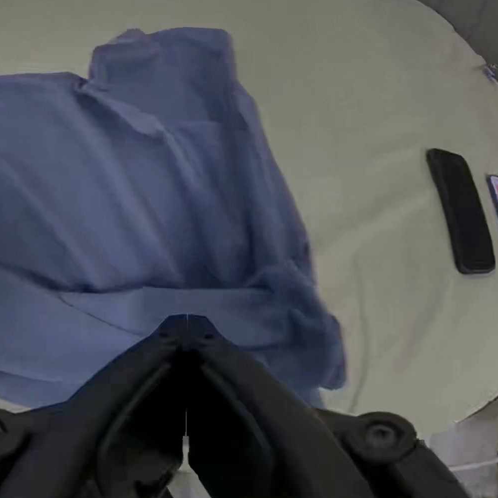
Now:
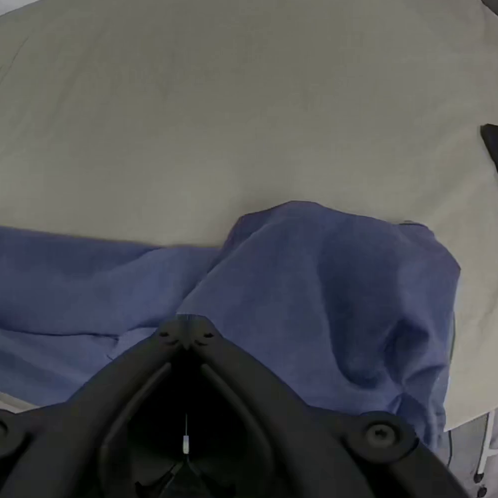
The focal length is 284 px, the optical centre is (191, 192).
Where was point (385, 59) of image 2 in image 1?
[335, 70]
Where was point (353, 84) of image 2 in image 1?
[296, 92]
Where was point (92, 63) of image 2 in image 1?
[40, 48]
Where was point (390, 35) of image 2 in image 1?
[347, 47]
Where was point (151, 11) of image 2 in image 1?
[111, 0]
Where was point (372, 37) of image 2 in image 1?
[327, 48]
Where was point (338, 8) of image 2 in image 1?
[299, 16]
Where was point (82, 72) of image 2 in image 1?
[29, 57]
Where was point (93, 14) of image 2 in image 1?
out of view
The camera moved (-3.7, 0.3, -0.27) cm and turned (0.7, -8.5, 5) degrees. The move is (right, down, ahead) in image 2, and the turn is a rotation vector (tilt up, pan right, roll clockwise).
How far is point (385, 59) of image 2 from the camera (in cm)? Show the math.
Same point in image 1: (335, 70)
Lens distortion: too large to triangulate
Depth ≈ 29.6 cm
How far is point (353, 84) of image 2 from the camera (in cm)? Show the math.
Same point in image 1: (296, 92)
Lens distortion: too large to triangulate
Depth ≈ 28.0 cm
